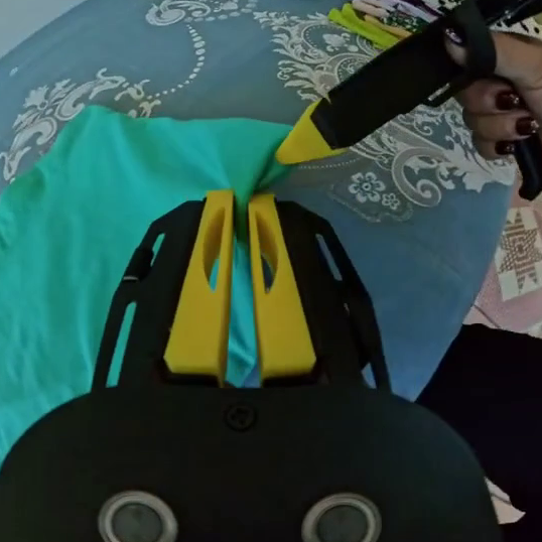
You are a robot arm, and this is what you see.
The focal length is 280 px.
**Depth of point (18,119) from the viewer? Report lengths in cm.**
32.9 centimeters

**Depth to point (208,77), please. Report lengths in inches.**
13.9 inches

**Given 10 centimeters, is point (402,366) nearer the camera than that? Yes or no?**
no

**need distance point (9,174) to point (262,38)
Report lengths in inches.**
19.5 inches

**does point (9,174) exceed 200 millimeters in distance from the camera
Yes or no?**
yes

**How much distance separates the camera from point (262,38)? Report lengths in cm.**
37.2 centimeters

